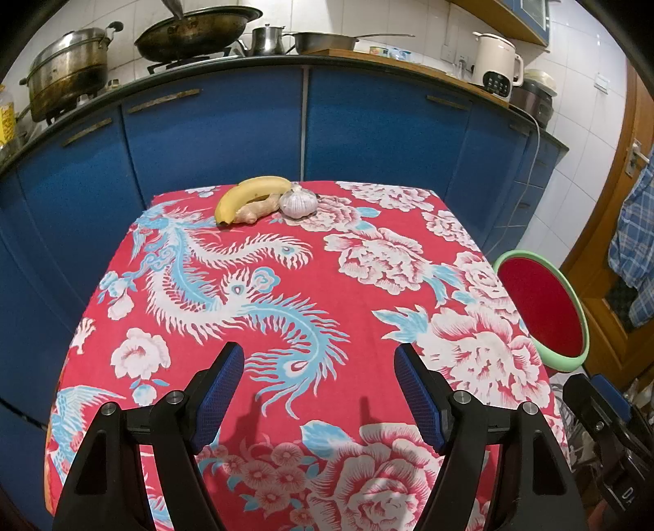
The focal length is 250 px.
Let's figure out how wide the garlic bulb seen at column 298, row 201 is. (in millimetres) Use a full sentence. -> The physical width of the garlic bulb seen at column 298, row 201 comes out to 50 millimetres.
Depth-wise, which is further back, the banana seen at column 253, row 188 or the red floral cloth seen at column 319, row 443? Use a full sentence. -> Out of the banana seen at column 253, row 188 and the red floral cloth seen at column 319, row 443, the one further from the camera is the banana.
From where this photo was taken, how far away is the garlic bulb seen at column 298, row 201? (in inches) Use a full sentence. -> The garlic bulb seen at column 298, row 201 sits 13.2 inches from the camera.
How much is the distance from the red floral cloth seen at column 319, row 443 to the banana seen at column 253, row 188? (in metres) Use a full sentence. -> The real-world distance between the red floral cloth seen at column 319, row 443 and the banana seen at column 253, row 188 is approximately 0.349 metres.
